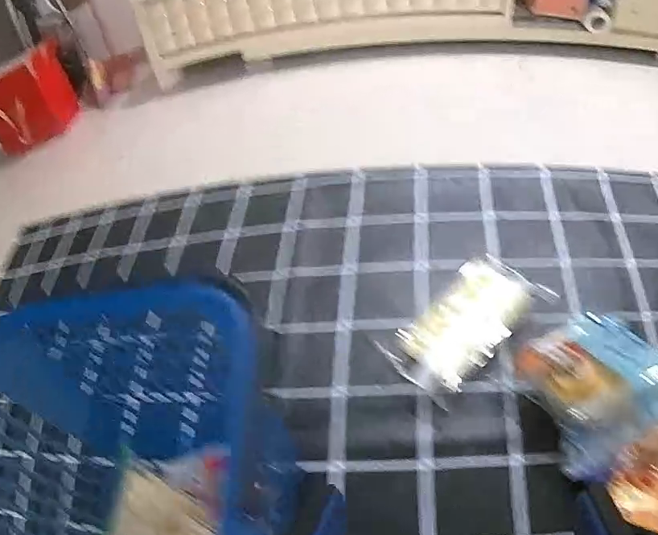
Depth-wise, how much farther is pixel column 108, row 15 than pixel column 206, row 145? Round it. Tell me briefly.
About 0.4 meters further away.

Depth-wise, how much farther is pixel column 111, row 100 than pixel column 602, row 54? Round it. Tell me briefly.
About 0.4 meters further away.

